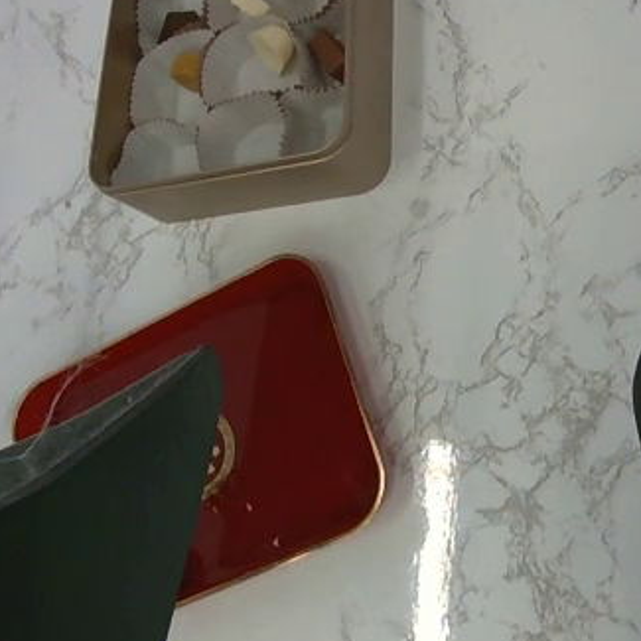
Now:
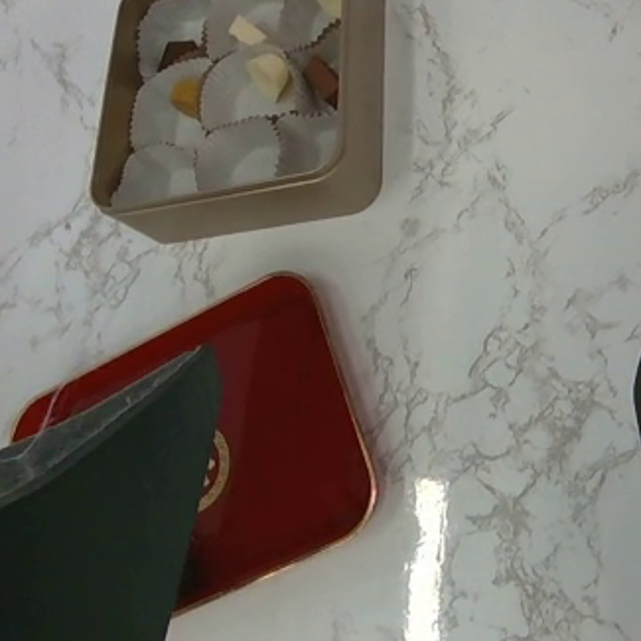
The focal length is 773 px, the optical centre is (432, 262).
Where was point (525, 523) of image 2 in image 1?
[538, 517]
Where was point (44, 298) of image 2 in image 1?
[45, 278]
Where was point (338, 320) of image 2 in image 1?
[345, 304]
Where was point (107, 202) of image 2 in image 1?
[107, 180]
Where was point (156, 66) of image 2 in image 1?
[156, 37]
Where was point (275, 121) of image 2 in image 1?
[279, 96]
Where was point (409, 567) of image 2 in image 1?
[418, 560]
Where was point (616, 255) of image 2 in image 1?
[635, 240]
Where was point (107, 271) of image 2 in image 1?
[109, 251]
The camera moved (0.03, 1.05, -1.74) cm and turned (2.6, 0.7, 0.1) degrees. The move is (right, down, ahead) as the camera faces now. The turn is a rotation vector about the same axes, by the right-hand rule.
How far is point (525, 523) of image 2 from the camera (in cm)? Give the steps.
Same point in image 1: (538, 517)
Lens distortion: small
Corrected for the turn = (538, 517) rotated by (-2.6, -0.7, -0.1) degrees = (531, 556)
Disparity in y = 556 - 523 = 33 px
Pixels from centre = 556 - 262 = 294 px
Depth = (focal length * move down - pixels from centre * move ahead) / disparity = (773 * 1.05 - 294 * (-1.74)) / 33 = (811.65 - (-511.56)) / 33 = 1323.21 / 33 = 40.1 cm
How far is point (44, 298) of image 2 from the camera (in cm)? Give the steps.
Same point in image 1: (45, 278)
Lens distortion: small
Corrected for the turn = (45, 278) rotated by (-2.6, -0.7, -0.1) degrees = (32, 314)
Disparity in y = 314 - 298 = 16 px
Pixels from centre = 314 - 262 = 52 px
Depth = (focal length * move down - pixels from centre * move ahead) / disparity = (773 * 1.05 - 52 * (-1.74)) / 16 = (811.65 - (-90.48)) / 16 = 902.13 / 16 = 56.4 cm
